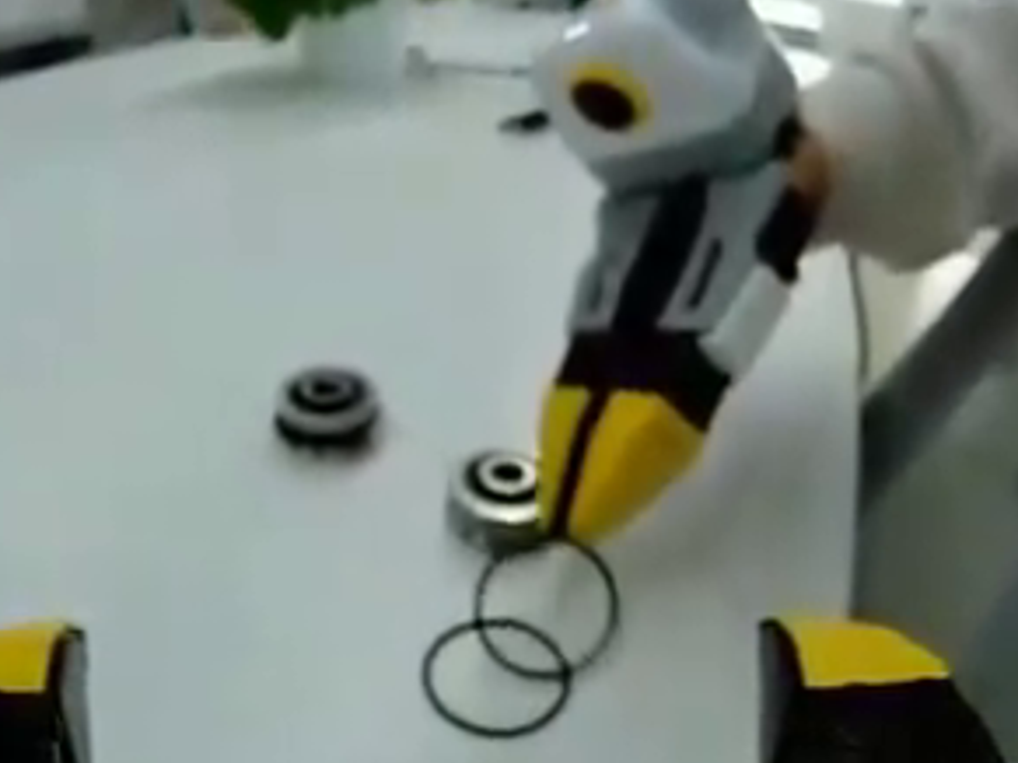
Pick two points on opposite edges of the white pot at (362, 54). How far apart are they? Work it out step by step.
Real span ≈ 13.7 cm
Opposite edges: (299, 40), (407, 40)
Apparent span = 407 - 299 = 108 px
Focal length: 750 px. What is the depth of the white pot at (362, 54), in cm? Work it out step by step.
Distance from the camera = focal length · real span / apparent span = 750 · 13.7 / 108 = 95.1 cm
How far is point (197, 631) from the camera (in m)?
0.208
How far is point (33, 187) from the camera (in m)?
0.571
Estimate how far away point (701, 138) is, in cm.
22.0
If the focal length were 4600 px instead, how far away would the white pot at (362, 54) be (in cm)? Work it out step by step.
Distance from the camera = focal length · real span / apparent span = 4600 · 13.7 / 108 = 583.5 cm
